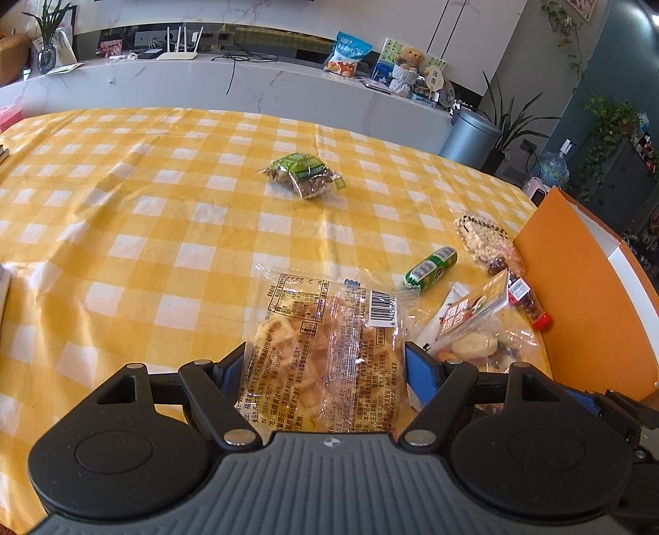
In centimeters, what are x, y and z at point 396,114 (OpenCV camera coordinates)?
(34.3, -84.4, 142.9)

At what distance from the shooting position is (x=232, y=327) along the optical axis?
0.203 meters

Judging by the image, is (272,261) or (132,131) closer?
(272,261)

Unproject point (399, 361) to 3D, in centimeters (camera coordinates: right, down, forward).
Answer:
(3.1, 3.9, 13.5)

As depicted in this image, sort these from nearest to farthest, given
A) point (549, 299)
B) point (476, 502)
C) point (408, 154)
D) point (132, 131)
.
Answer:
point (476, 502), point (549, 299), point (132, 131), point (408, 154)

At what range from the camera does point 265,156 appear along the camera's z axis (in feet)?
1.209

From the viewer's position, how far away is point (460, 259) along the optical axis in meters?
0.336

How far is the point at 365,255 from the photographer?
0.958 ft

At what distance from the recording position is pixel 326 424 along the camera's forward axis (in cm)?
11.4

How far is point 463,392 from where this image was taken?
0.256 ft

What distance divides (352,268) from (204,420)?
220 mm

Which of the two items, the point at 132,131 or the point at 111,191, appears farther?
the point at 132,131

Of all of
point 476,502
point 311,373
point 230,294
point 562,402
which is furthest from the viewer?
point 230,294

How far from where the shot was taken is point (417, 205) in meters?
0.390

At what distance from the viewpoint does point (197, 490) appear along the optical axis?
0.042 metres

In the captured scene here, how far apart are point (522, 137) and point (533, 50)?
2.367ft

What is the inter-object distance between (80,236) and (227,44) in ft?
5.227

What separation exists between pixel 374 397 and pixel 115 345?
0.167m

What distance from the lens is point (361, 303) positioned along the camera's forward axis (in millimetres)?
153

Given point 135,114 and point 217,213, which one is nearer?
point 217,213

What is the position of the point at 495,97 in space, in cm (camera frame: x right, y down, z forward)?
(107.9, -116.6, 155.4)

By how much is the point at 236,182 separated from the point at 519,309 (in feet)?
1.144

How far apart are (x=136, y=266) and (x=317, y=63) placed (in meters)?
1.676
